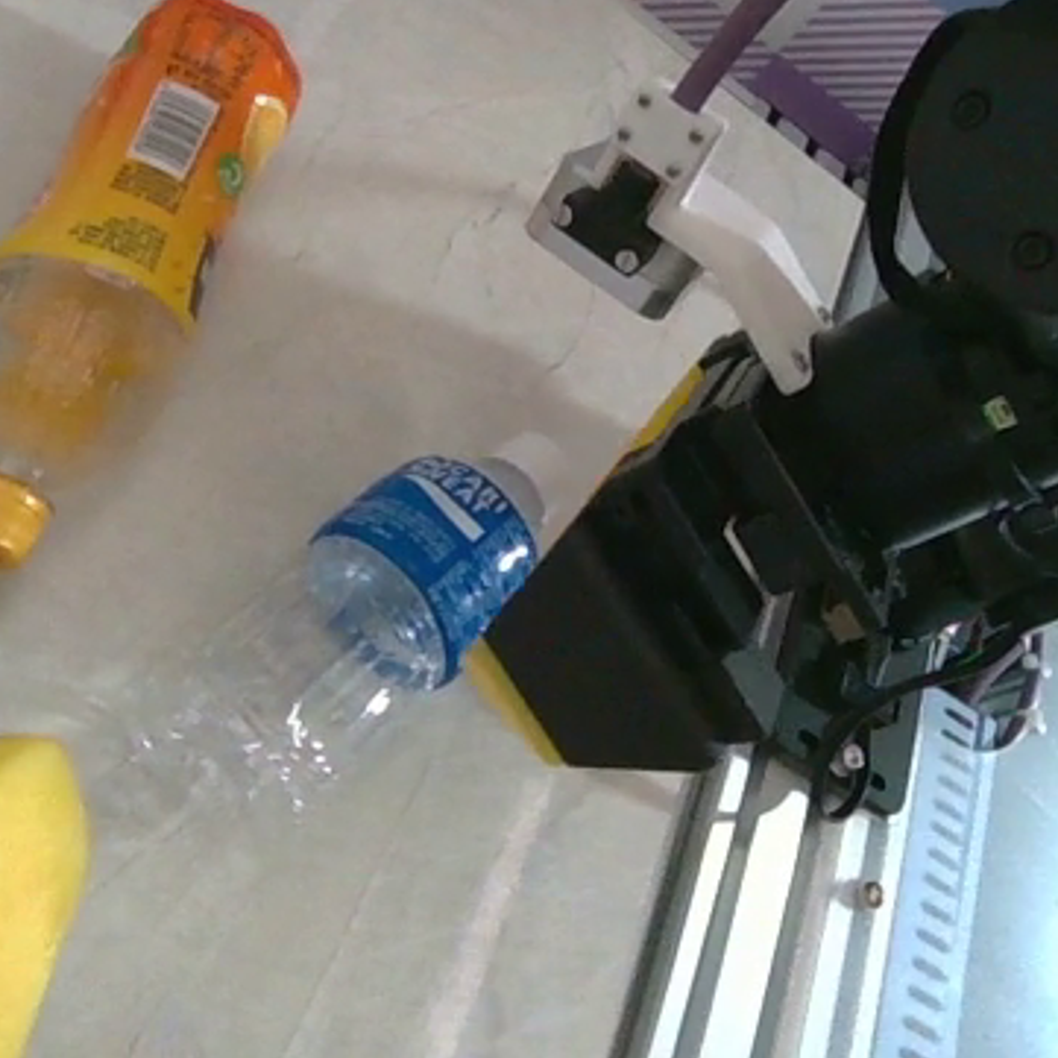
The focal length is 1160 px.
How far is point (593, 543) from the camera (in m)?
0.233
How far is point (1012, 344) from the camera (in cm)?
24.3
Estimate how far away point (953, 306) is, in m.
0.248
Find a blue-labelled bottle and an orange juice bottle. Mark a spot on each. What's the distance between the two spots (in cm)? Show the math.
Blue-labelled bottle: pixel (408, 575), depth ≈ 33.9 cm
Orange juice bottle: pixel (57, 364), depth ≈ 34.2 cm
Offset in the image plane ≈ 12.3 cm
Depth offset = 34.2 − 33.9 = 0.3 cm
Distance = √(offset in the image plane² + depth offset²) = √(12.3² + 0.3²) = 12.3 cm
